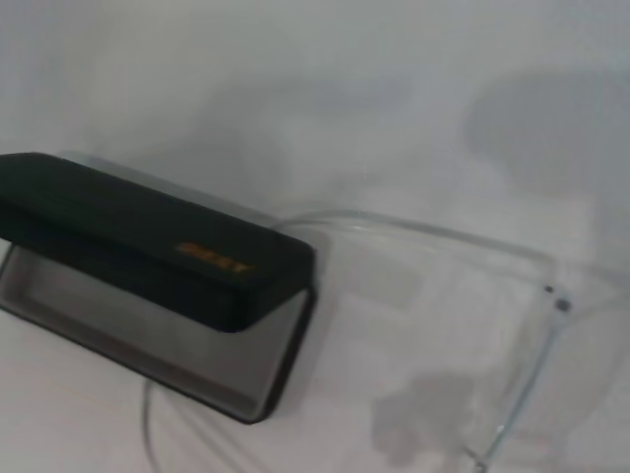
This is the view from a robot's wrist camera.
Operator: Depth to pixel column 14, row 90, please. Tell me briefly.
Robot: Roughly 35 cm.
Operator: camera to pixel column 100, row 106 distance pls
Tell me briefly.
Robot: 33 cm or so.
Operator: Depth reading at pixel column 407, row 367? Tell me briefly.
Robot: Depth: 26 cm.
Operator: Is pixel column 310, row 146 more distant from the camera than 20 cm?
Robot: Yes.
